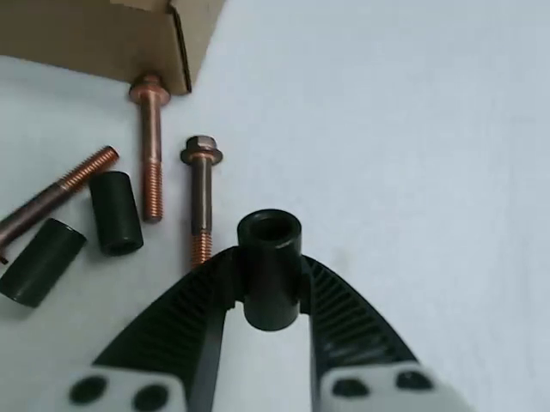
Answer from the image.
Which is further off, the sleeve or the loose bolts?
The loose bolts
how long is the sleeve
4.2 cm
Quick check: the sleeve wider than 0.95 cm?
Yes
